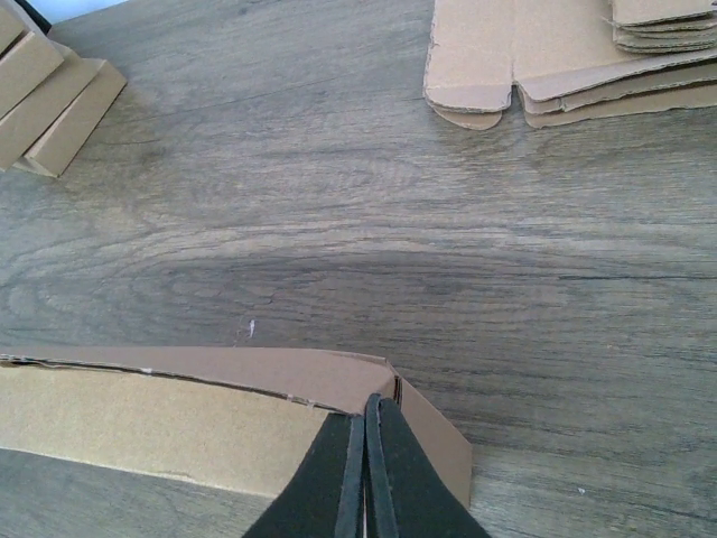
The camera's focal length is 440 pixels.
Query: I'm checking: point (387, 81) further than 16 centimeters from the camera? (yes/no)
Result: Yes.
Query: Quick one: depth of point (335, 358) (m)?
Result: It's about 0.132 meters away.
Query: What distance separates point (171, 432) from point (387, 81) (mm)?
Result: Best guess: 303 millimeters.
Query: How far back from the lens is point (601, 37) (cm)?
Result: Somewhere near 27.5 centimeters.
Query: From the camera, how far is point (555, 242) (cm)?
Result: Estimated at 24.0 centimeters.
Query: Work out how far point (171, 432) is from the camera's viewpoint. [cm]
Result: Looks like 12.0 centimeters.
